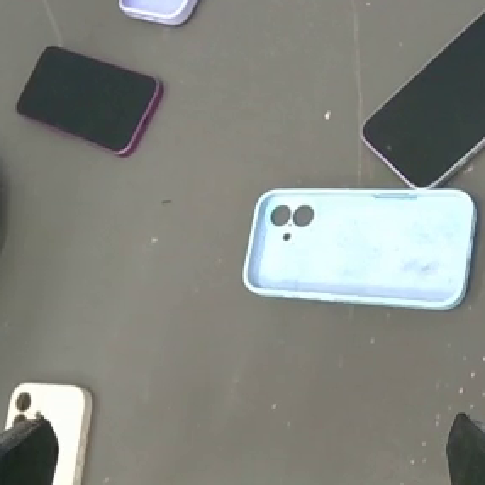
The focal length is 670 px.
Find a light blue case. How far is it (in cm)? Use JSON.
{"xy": [382, 248], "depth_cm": 43.4}
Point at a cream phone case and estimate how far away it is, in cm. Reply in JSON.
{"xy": [61, 404], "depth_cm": 50.9}
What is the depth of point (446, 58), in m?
0.440
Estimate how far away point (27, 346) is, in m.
0.548
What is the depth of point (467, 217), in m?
0.412
